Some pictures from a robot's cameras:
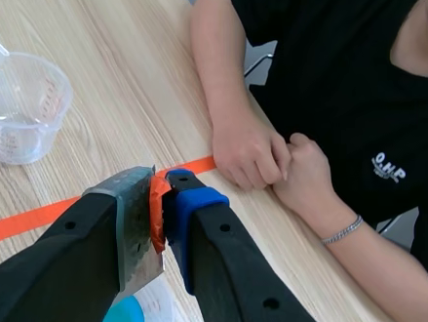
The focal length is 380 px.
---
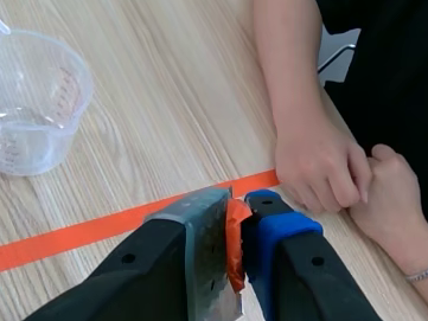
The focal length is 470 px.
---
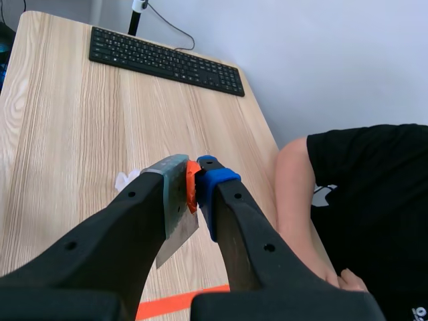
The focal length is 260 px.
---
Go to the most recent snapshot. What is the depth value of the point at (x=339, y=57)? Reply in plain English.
About 27.9 in.
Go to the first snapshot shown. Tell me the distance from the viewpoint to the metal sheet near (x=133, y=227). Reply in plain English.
Somewhere near 4.4 in.
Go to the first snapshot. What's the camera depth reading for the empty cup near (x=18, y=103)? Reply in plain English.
It's roughly 16.3 in from the lens.
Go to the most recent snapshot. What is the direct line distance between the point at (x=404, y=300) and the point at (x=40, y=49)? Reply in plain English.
Close to 33.5 in.
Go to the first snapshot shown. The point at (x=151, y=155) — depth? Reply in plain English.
Roughly 19.3 in from the viewpoint.
